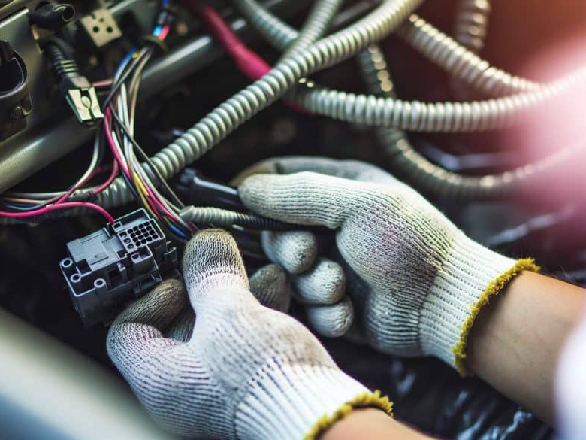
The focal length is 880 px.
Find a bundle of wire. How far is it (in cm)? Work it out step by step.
Pixel: (132, 150)
Opposite edges: (122, 62), (173, 235)
Size in pixels = √((173 − 122)² + (235 − 62)²) = 180 px
True size ≈ 13.3 cm
Depth = focal length × true size / size in pixels = 880 × 13.3 / 180 = 65.0 cm
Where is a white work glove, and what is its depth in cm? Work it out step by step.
Pixel: (382, 252)
Opposite edges: (255, 166), (474, 317)
Size in pixels = √((474 − 255)² + (317 − 166)²) = 266 px
True size ≈ 19.2 cm
Depth = focal length × true size / size in pixels = 880 × 19.2 / 266 = 63.5 cm
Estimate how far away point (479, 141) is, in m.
0.903
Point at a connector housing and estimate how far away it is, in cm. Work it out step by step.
Pixel: (116, 265)
Opposite edges: (72, 299), (161, 231)
Size in pixels = √((161 − 72)² + (299 − 231)²) = 112 px
True size ≈ 7.5 cm
Depth = focal length × true size / size in pixels = 880 × 7.5 / 112 = 58.9 cm
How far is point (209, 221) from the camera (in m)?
0.636
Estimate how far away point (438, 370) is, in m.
0.697
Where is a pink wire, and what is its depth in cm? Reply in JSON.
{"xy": [49, 210], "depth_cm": 62.3}
